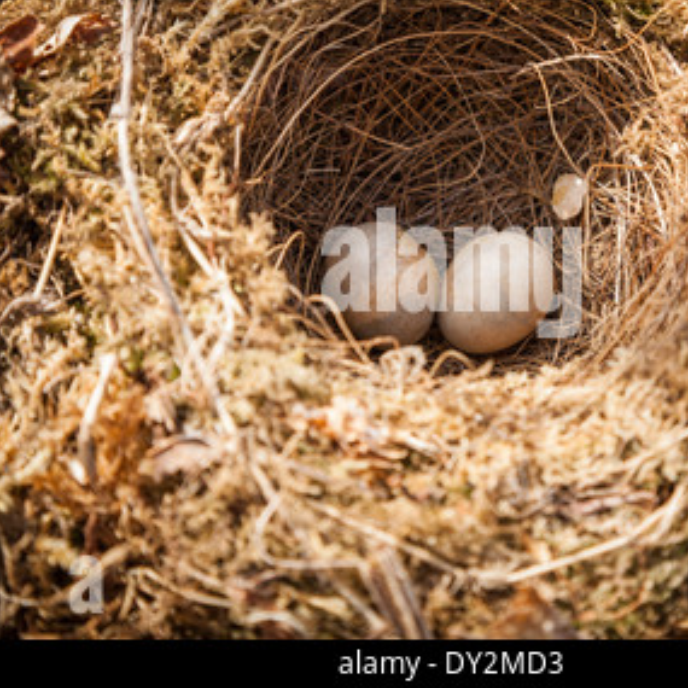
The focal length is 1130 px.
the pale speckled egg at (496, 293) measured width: 0.6 inches
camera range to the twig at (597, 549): 5.2 inches
